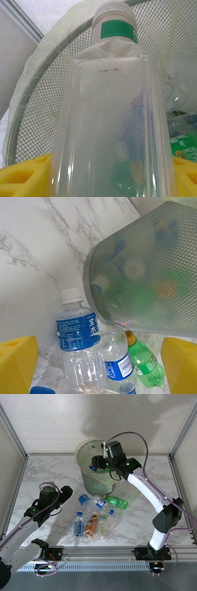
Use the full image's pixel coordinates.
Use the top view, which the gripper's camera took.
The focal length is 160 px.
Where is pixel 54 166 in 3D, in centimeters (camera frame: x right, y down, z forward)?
(-1.9, 2.9, 7.0)

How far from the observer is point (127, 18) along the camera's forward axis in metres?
0.124

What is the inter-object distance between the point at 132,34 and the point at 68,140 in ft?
0.290

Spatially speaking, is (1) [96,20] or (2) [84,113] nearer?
(2) [84,113]

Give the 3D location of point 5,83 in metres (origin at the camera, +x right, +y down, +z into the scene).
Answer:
(-0.368, -0.061, 0.661)

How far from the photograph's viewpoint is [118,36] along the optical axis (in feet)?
0.360

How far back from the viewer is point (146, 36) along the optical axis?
0.205m

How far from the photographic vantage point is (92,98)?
7.7 centimetres

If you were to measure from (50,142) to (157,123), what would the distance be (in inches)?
5.86

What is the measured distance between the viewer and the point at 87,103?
0.077 meters

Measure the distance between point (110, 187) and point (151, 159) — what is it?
0.063 feet

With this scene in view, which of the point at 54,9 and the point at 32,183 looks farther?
the point at 54,9

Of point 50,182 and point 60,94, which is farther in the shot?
point 60,94

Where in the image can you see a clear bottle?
(112, 114)

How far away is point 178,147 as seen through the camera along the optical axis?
211 millimetres

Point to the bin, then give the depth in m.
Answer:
(40, 98), 0.182 m

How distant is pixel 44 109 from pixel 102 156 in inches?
5.36

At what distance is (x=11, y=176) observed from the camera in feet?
0.235

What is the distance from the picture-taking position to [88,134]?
7.0 centimetres
